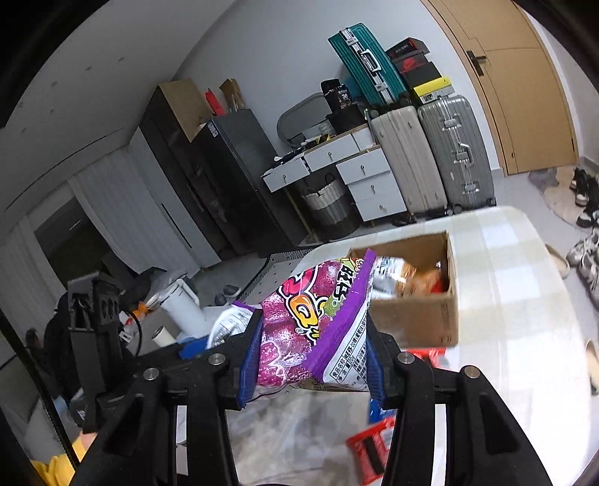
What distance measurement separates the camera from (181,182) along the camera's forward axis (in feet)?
8.192

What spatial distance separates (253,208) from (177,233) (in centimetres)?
186.0

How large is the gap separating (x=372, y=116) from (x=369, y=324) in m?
1.615

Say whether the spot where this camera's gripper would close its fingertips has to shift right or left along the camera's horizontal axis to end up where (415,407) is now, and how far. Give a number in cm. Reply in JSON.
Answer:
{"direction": "right", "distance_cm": 3.1}

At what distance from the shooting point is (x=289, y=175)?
180.0 cm

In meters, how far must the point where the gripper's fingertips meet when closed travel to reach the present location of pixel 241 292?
2.101

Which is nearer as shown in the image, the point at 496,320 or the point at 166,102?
the point at 496,320

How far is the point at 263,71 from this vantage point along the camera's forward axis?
166.8cm

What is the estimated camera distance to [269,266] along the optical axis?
2240 millimetres

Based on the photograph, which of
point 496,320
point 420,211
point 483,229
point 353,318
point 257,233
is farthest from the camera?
point 257,233

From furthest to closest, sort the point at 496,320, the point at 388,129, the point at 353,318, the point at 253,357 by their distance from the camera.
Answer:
the point at 388,129 > the point at 496,320 > the point at 353,318 > the point at 253,357

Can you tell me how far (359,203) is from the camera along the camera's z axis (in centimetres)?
176.0

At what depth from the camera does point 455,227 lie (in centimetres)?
51.7

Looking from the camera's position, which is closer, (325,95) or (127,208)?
(325,95)

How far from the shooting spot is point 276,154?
2195 millimetres

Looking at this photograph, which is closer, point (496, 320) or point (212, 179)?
point (496, 320)

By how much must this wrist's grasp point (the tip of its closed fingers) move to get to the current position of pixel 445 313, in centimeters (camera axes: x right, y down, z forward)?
(17.2, 3.4, 12.4)

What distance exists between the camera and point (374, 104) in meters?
1.276

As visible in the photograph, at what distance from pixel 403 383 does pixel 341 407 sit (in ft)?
0.993

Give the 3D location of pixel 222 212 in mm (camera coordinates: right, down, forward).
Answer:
(-1023, -538, 2497)

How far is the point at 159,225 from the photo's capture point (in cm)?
298.7

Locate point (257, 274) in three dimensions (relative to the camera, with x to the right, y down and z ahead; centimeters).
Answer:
(-52.7, 15.4, 224.8)

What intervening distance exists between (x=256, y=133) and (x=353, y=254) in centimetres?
210.7

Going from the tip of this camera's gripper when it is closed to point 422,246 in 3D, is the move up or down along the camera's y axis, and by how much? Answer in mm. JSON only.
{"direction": "up", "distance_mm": 59}

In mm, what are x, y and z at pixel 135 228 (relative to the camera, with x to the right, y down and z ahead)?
(-2641, -457, 2708)

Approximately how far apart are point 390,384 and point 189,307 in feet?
3.685

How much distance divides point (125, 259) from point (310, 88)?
10.787 ft
